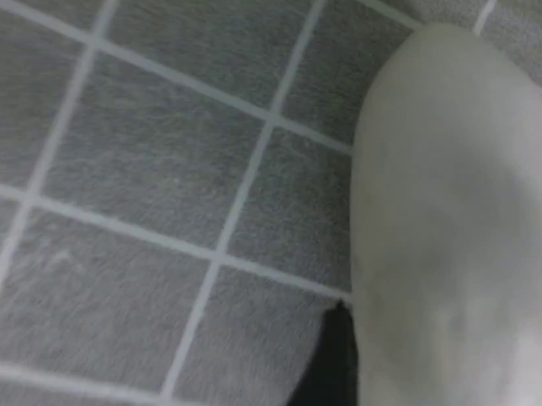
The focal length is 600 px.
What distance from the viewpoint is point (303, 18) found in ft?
0.524

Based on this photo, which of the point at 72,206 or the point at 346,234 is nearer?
the point at 72,206

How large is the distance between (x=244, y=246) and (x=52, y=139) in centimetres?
5.4

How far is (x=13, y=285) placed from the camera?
140mm

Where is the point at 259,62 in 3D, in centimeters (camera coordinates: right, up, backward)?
(-0.3, 3.7, -15.6)

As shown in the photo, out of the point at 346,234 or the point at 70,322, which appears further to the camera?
the point at 346,234

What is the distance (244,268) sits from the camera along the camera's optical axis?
15.8cm

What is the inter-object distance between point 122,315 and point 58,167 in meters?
0.039

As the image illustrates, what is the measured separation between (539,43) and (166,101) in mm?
116

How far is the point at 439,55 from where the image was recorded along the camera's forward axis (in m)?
0.154

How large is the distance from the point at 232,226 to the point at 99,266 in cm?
3.4

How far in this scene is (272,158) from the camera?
0.522 ft

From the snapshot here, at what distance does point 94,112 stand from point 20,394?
2.72 inches

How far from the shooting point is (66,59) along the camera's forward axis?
0.466ft

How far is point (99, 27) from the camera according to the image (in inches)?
5.67

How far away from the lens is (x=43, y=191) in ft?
0.464

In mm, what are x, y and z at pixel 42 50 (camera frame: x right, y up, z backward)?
(-53, 35, -140)

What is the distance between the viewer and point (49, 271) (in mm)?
143

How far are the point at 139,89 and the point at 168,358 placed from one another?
0.068 meters

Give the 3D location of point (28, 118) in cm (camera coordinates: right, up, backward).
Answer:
(-5.6, 2.0, -14.0)
